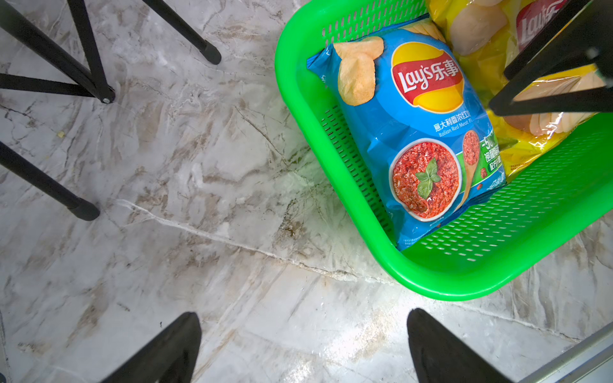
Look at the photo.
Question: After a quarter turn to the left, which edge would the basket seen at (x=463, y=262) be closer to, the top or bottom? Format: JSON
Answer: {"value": "top"}

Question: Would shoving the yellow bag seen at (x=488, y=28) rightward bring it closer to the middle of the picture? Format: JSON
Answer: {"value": "no"}

